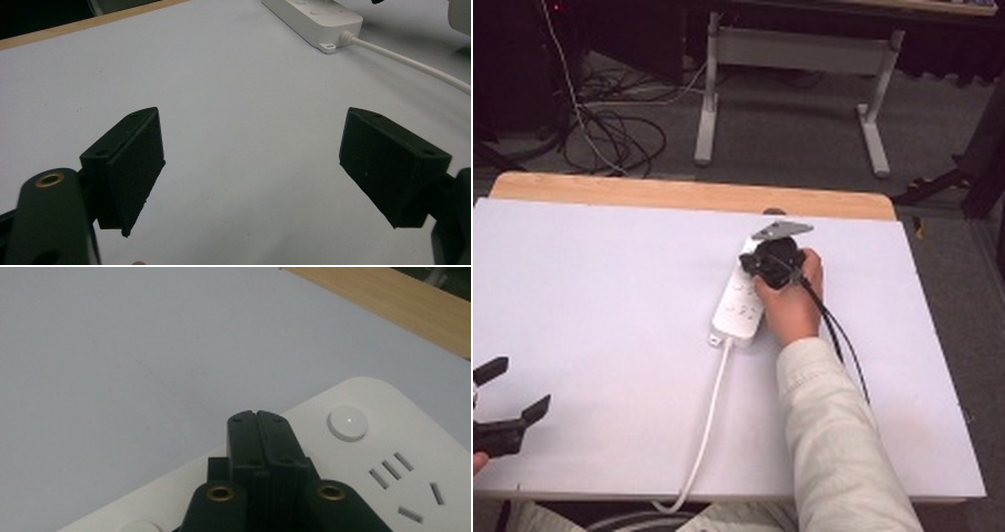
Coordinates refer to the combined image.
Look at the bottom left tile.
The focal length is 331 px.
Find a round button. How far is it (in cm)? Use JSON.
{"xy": [348, 422], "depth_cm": 12.1}
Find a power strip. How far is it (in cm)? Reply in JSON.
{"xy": [381, 465], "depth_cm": 11.5}
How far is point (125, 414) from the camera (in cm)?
15.3
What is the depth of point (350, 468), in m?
0.11
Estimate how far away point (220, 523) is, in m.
0.06
